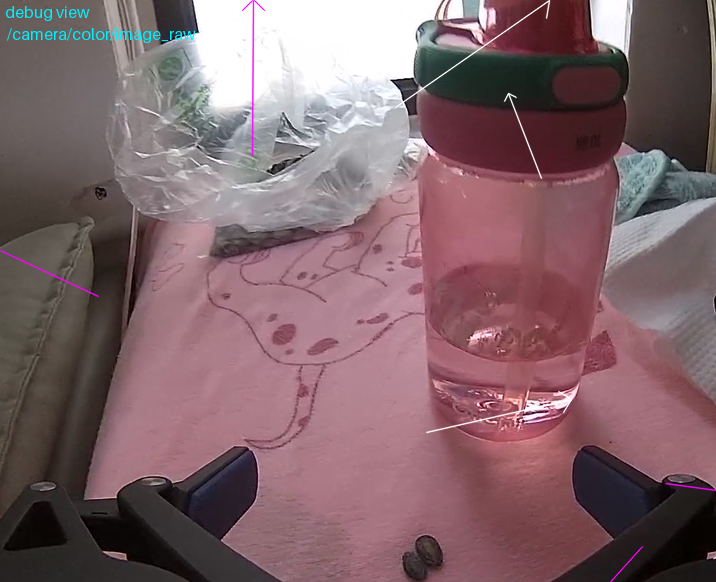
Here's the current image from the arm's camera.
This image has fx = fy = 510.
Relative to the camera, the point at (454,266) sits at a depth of 0.164 m.
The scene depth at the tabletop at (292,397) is 0.245 m.
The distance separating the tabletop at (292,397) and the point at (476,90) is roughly 0.172 m.
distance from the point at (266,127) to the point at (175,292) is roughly 0.140 m
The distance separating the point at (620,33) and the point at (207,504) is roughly 0.572 m.
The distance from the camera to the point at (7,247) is 0.376 m.
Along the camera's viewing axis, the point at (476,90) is 0.127 m out.
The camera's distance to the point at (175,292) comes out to 0.336 m.
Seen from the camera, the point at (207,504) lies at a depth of 0.106 m.
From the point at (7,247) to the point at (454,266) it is 0.412 m.
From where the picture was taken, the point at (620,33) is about 0.445 m away.
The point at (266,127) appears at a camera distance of 0.368 m.
